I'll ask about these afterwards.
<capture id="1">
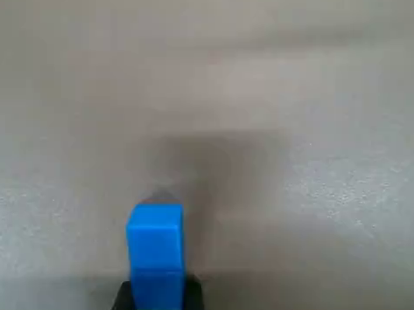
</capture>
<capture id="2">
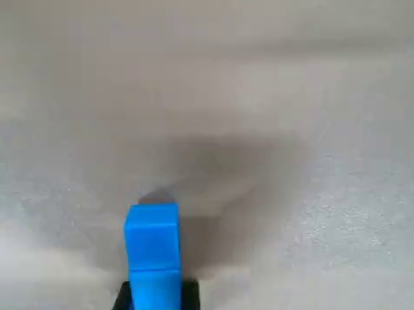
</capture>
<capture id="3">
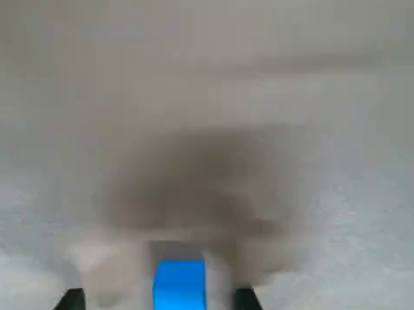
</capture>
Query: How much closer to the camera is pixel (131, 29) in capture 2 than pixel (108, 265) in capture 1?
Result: 0.9 in.
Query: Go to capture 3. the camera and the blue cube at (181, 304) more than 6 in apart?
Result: No.
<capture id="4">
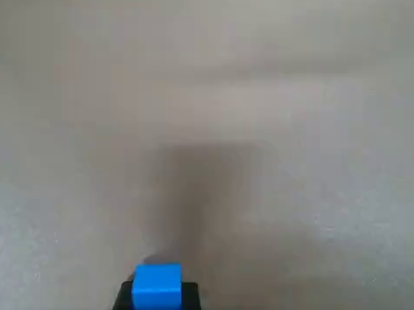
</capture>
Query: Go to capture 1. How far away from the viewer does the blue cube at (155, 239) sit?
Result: 4.8 in.
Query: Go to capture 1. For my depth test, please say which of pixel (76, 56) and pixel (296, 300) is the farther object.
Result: Pixel (296, 300).
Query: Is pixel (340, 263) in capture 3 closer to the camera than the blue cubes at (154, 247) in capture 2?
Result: No.
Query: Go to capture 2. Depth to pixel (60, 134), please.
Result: 5.3 in.
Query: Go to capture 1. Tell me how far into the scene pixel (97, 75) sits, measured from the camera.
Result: 4.9 in.
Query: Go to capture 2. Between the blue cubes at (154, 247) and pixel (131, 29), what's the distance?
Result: 3.1 in.
